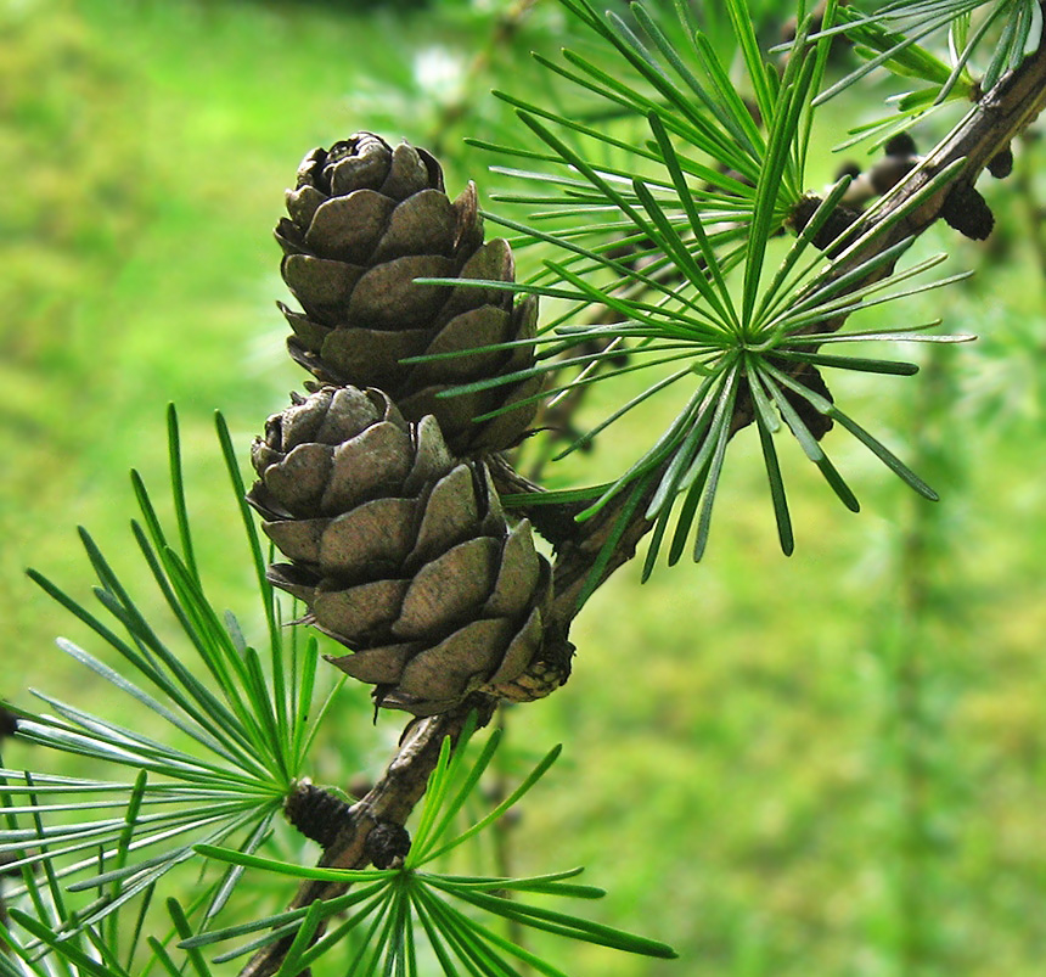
The real-world distance between the spot at pixel (287,499) and the pine cone at (401,552) is approximately 1.0 cm.
A straight line from the spot at pixel (995,102) to the dark bud on branch at (826,228) would be 1.8 cm long.
As far as I can tell, the spot at pixel (995,102) is 13.9 cm from the camera.
The distance from the camera to the pine cone at (401,552) is 13.2 cm.
In this image, the depth of the dark bud on branch at (826,228) is roughly 14.8 cm.
Between the spot at pixel (426,635) and the spot at pixel (191,801), the distance is 2.9 cm.
